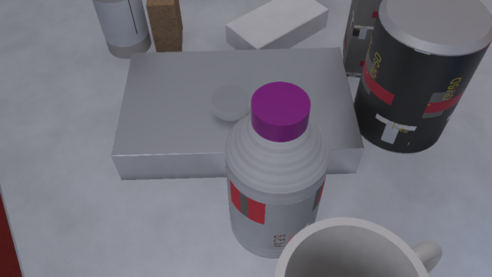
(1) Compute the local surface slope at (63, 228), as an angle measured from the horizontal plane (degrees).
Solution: 0°
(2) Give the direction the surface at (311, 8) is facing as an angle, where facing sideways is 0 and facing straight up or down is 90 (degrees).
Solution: 90°
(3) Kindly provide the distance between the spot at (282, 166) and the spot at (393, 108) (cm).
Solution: 13 cm
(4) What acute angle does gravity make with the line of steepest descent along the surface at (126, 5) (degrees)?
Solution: 0°
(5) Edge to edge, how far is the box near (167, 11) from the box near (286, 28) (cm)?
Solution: 4 cm
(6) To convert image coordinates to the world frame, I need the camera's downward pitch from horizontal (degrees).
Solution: 52°
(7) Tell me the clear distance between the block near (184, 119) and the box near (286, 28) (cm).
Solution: 1 cm
